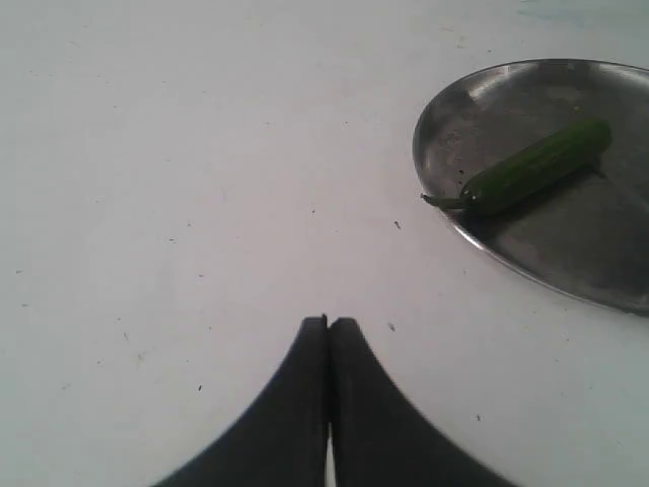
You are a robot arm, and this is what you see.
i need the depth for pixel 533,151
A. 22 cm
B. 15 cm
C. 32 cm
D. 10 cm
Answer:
C
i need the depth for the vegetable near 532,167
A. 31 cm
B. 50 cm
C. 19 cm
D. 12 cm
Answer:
A
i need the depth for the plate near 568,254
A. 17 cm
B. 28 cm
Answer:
B
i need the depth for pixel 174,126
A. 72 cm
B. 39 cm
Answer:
B
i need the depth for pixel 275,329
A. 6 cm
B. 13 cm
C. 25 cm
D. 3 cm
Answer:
C
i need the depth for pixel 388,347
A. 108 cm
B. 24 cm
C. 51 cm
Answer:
B
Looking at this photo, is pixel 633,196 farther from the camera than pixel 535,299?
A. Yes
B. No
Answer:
A
